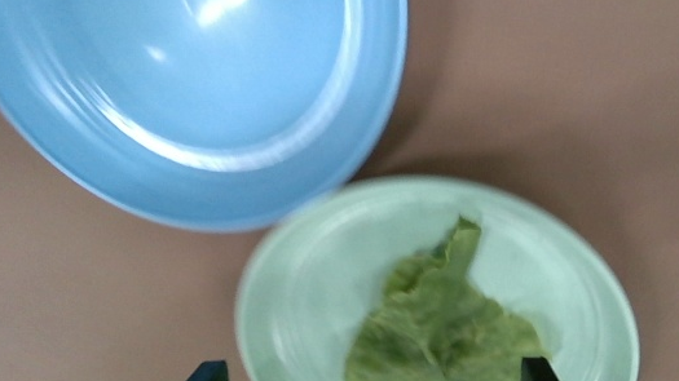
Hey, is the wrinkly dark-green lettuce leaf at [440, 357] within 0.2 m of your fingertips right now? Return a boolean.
true
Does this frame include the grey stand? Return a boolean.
false
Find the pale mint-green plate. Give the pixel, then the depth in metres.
[318, 298], 0.252 m
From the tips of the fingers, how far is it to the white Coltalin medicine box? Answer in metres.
No white Coltalin medicine box in view, so I can't say.
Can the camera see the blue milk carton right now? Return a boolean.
false
